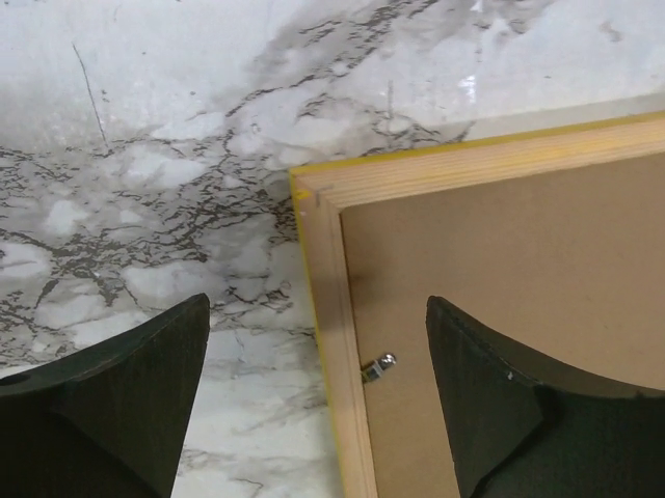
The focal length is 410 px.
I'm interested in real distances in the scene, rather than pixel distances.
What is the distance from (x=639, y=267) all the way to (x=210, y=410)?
221 mm

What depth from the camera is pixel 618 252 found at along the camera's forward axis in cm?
19.4

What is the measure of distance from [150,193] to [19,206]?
0.047 meters

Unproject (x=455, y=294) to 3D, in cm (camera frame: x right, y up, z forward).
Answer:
(5.4, -1.8, 18.5)

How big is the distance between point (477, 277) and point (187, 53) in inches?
5.87

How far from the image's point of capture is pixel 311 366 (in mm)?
193

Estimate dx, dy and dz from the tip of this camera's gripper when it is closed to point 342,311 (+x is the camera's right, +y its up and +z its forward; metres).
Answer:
(0.009, -0.006, 0.027)

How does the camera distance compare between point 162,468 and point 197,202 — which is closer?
point 162,468

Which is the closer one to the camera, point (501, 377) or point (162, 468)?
point (501, 377)

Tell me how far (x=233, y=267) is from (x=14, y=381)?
0.100 m

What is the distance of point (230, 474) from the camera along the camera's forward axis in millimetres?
204

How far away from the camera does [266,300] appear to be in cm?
17.9

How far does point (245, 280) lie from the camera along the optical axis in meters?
0.174

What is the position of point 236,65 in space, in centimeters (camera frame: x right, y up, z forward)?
(-3.7, 6.9, 14.8)

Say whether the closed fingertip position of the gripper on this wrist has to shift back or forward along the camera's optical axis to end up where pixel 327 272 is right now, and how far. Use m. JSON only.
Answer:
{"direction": "forward", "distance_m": 0.020}

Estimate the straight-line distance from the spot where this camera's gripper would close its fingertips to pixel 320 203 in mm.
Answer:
40

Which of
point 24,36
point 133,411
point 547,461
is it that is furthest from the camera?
point 24,36

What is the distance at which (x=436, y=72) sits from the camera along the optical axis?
0.533 ft

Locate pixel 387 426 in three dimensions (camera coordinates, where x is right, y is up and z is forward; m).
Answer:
(0.025, -0.086, 0.202)

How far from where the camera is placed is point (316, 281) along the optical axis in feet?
0.555

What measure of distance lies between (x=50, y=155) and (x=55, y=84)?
25 millimetres

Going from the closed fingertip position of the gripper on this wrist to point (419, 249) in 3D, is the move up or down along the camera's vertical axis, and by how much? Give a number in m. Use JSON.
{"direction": "up", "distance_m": 0.021}

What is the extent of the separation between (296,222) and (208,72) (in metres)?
0.065

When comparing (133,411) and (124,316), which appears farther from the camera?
(124,316)

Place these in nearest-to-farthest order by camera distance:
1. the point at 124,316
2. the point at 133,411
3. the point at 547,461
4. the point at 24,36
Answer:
the point at 547,461
the point at 133,411
the point at 24,36
the point at 124,316

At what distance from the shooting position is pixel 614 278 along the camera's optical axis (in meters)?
0.199

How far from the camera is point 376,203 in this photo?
16.5 cm
